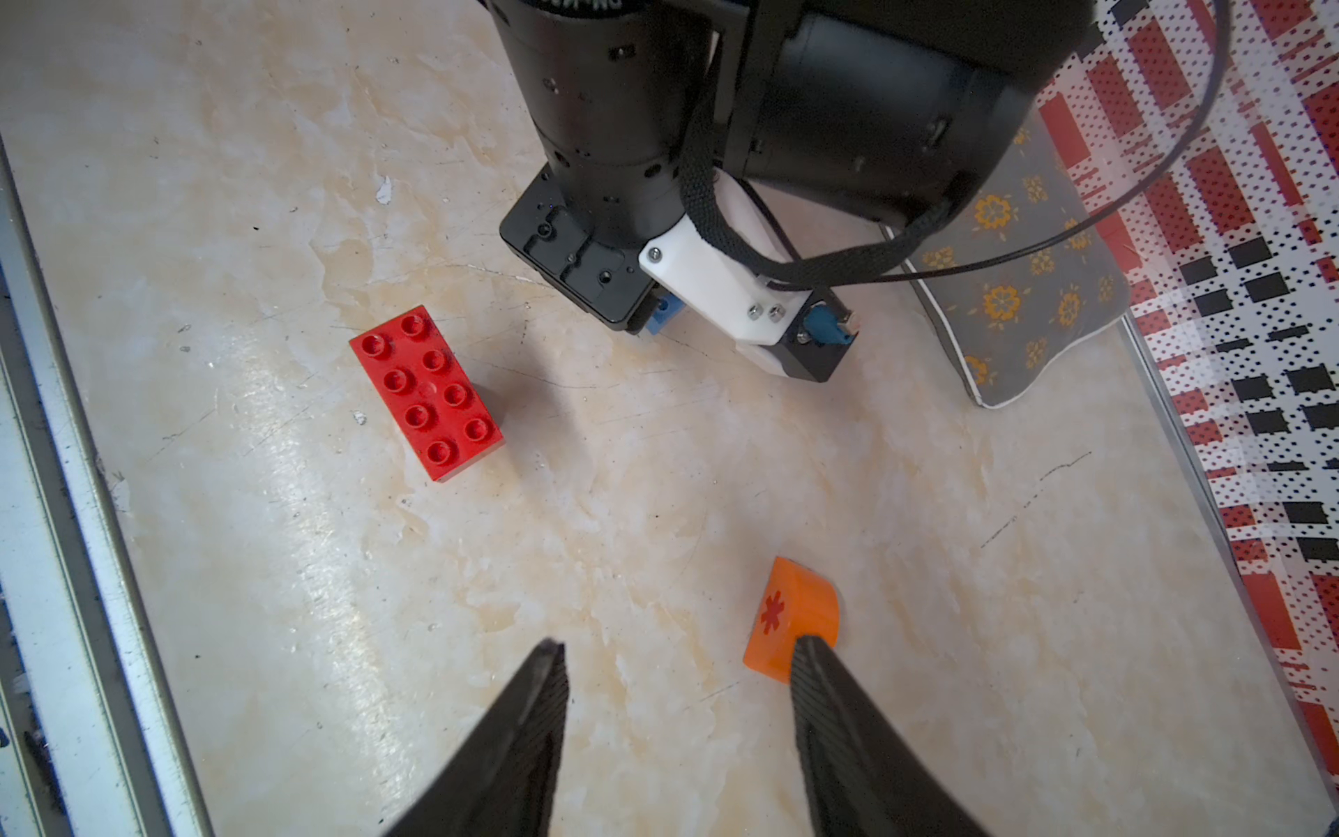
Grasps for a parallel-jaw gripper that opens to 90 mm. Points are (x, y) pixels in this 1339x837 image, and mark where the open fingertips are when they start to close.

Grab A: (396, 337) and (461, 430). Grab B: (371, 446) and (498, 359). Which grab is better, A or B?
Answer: B

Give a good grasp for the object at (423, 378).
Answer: [[384, 438], [494, 374]]

